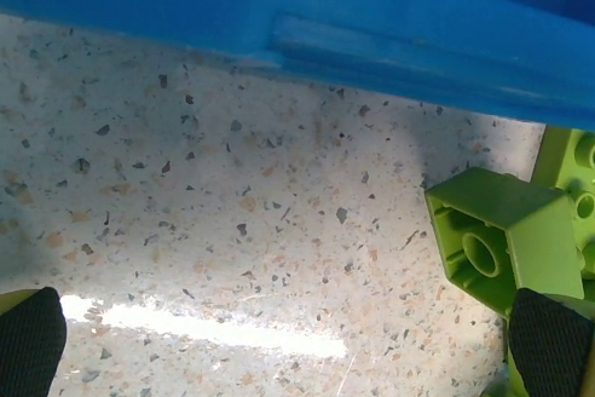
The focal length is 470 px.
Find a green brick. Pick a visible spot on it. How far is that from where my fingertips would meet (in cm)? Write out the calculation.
Where the fingertips would meet: at (286, 316), depth: about 9.3 cm
Green brick: at (502, 228), depth: about 11.2 cm
Ahead = object depth - fingertip depth = 11.2 - 9.3 = 1.9 cm
Right of the fingertips: about 5.2 cm
Down from the fingertips: about -1.4 cm
Straight-line distance = sqrt(ahead^2 + right^2 + down^2) = sqrt(1.9^2 + 5.2^2 + (-1.4)^2) = 5.7 cm
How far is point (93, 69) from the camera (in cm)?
10.2
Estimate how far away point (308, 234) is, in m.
0.13
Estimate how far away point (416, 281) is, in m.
0.14
